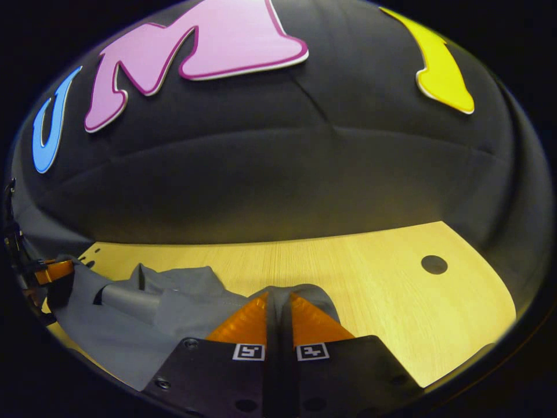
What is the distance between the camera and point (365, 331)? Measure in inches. The camera is 6.1 in from point (365, 331).
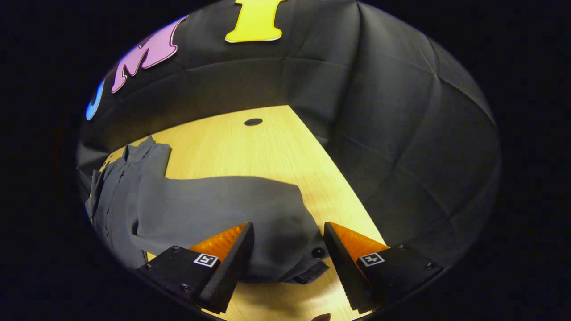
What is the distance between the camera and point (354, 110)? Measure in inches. The camera is 21.7 in from point (354, 110).
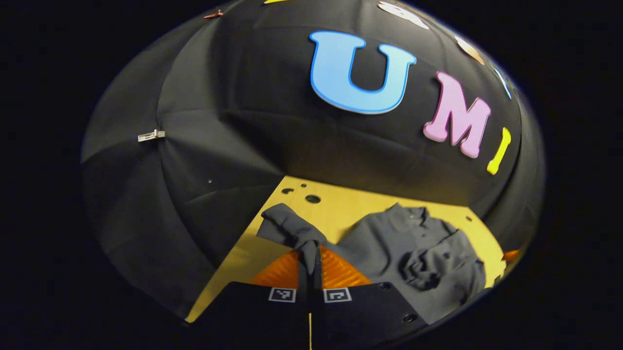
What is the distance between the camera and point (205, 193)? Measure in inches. The camera is 20.2 in from point (205, 193).
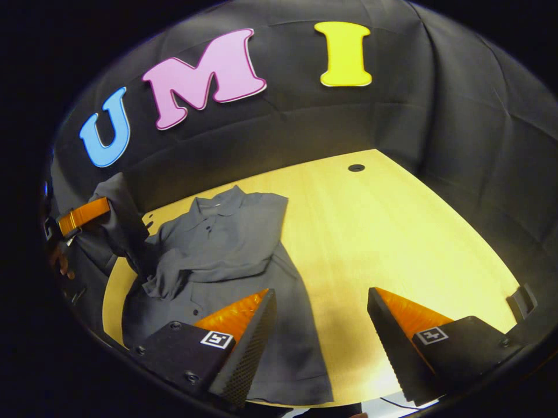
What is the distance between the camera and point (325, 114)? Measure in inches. The camera is 19.1 in from point (325, 114).
